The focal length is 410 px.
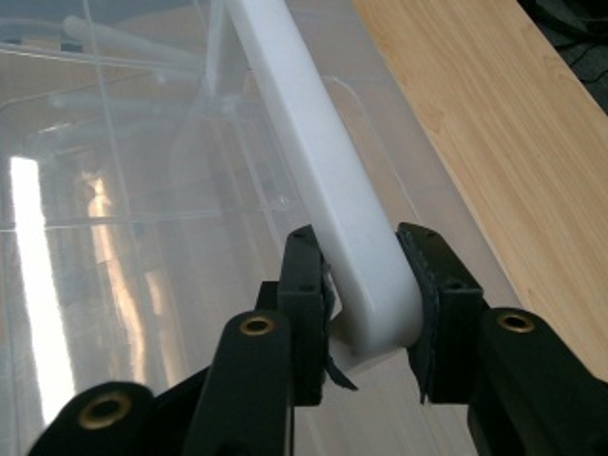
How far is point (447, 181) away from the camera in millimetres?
385

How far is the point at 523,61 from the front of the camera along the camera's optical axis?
44.7 cm

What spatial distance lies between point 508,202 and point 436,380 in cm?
34.5

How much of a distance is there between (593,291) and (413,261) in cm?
34.1

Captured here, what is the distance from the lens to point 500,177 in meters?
0.385

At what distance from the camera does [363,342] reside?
0.082 m

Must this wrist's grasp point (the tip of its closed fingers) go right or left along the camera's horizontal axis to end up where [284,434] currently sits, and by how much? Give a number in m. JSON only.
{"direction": "left", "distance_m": 0.017}

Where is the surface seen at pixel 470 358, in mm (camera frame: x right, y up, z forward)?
(31, -24, 75)

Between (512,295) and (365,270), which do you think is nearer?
(365,270)

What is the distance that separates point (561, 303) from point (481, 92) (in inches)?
9.05

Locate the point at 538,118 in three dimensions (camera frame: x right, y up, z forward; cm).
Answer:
(24.4, 11.4, 41.4)

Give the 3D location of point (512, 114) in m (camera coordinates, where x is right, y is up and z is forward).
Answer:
(0.217, 0.118, 0.417)

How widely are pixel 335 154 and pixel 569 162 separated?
39.1 cm

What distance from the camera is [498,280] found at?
1.130ft

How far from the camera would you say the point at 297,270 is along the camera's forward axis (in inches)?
3.27

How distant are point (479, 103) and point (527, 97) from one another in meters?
0.055

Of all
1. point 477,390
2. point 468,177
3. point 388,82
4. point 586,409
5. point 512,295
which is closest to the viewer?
point 586,409

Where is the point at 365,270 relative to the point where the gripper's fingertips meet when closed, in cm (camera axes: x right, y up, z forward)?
(-0.2, -0.2, -2.7)

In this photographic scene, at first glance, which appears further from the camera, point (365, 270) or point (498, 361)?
point (365, 270)

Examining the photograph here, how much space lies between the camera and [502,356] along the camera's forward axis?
0.060m

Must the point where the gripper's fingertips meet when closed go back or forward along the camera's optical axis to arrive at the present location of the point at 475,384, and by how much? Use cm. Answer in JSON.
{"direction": "back", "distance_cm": 4.0}

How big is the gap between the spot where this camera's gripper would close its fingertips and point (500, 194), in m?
0.318

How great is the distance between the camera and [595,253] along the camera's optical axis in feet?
1.161

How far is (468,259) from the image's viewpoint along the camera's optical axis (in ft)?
1.157

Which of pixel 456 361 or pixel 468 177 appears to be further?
pixel 468 177

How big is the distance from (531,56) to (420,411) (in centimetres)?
40.1

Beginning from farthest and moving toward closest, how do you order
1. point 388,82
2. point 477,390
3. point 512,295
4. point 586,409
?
1. point 388,82
2. point 512,295
3. point 477,390
4. point 586,409
